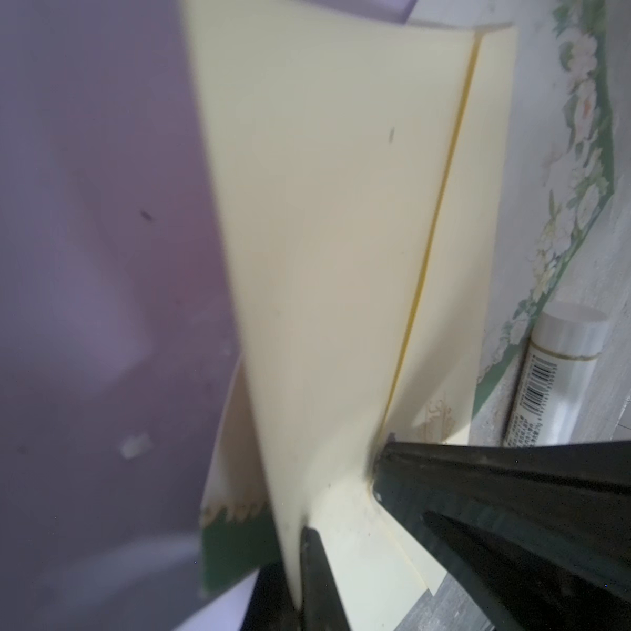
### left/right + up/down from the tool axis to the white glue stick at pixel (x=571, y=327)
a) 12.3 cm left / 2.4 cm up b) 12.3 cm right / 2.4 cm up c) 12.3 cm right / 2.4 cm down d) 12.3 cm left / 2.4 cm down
b

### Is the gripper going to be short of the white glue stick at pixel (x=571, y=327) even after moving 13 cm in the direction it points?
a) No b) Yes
a

